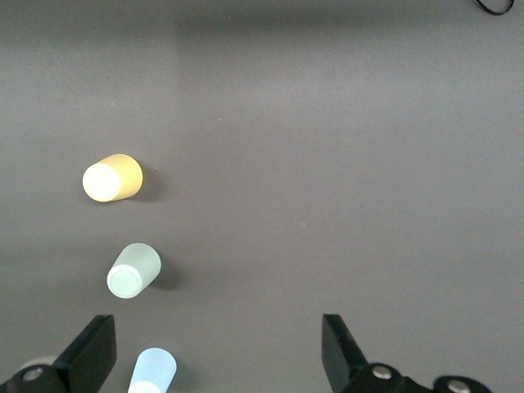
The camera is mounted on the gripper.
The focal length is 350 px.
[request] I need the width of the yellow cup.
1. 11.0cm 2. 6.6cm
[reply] 2
